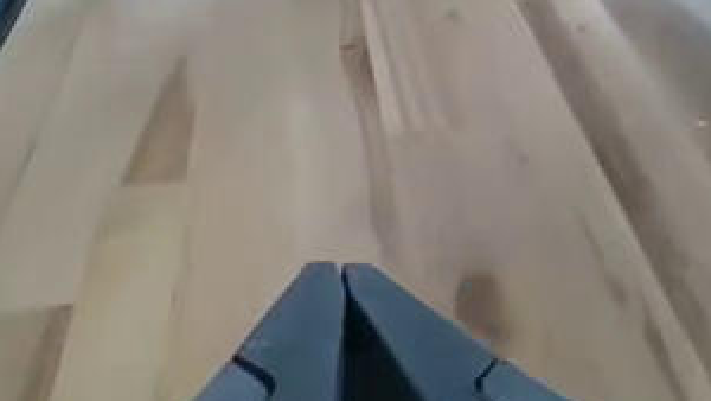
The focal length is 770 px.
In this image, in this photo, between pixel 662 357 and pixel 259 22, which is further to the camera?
pixel 259 22

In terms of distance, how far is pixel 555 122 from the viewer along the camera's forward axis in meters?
0.37

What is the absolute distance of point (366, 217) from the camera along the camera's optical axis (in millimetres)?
328

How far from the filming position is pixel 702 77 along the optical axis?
1.262 ft

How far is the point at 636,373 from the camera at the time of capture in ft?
0.86

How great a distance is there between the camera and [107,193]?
0.35 m

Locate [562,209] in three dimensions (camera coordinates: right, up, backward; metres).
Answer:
(0.083, -0.003, -0.323)

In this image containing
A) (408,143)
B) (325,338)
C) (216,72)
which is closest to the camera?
(325,338)

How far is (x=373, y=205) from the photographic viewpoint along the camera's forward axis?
33.3 centimetres

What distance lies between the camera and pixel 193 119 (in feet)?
1.29

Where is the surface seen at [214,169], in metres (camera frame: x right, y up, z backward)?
(-0.067, 0.015, -0.360)

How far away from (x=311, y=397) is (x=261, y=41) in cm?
39.9

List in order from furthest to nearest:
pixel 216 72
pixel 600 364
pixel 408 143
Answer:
1. pixel 216 72
2. pixel 408 143
3. pixel 600 364

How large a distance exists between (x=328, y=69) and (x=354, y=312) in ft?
1.11

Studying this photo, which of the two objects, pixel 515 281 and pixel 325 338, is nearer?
pixel 325 338

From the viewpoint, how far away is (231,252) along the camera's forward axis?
31.8 centimetres

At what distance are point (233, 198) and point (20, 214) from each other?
0.332ft

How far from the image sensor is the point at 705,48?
1.321 feet

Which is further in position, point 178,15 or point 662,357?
point 178,15

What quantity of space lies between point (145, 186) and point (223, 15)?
0.539 feet

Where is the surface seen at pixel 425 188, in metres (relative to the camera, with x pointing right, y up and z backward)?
(0.029, 0.006, -0.339)

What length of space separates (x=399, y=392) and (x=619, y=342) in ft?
0.71

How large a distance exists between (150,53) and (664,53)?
283mm
